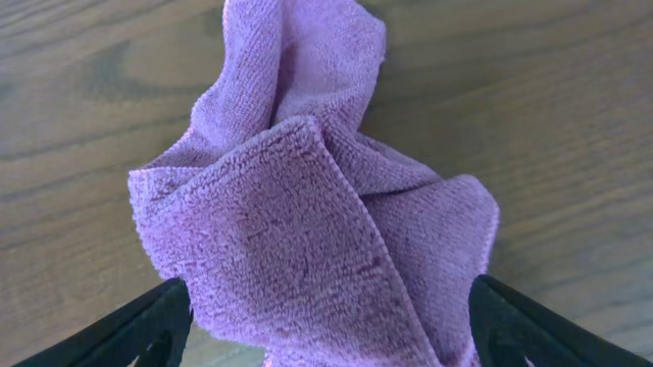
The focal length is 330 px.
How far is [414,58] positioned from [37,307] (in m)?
0.224

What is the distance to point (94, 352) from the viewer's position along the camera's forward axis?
63 millimetres

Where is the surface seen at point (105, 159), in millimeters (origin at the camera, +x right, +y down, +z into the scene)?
(-114, -12, 172)

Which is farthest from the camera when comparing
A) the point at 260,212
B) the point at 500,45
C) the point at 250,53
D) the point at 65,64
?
the point at 65,64

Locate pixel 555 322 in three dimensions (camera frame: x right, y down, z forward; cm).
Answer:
(4.6, 2.8, 6.5)

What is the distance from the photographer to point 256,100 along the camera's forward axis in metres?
0.138

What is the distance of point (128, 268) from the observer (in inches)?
6.33

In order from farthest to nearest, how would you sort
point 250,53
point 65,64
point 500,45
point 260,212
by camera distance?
1. point 65,64
2. point 500,45
3. point 250,53
4. point 260,212

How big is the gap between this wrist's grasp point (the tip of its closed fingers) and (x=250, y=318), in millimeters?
33

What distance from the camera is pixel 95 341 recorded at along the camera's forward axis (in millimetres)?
65

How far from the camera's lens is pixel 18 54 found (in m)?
0.189

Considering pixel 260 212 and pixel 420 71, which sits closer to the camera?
pixel 260 212

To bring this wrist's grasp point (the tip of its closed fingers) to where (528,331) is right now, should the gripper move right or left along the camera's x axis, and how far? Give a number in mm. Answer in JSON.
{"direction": "right", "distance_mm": 41}

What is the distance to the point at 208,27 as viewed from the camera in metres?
0.178

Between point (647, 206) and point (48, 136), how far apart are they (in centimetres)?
29.3

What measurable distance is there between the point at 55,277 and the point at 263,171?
139mm

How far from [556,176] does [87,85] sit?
0.795 feet

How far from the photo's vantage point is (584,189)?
0.474 ft

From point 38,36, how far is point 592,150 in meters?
0.297

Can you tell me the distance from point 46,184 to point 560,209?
253 mm

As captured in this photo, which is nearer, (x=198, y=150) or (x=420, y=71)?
(x=198, y=150)

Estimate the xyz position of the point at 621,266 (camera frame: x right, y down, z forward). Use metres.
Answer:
(0.126, 0.036, 0.138)

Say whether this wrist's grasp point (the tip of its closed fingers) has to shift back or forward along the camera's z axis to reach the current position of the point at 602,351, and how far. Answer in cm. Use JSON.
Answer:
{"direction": "back", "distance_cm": 3.9}

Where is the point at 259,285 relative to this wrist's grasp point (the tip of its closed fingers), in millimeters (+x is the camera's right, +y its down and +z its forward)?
(-21, 0, 16)

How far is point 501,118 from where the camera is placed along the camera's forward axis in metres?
0.153

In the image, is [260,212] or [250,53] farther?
[250,53]

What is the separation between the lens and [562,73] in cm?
15.4
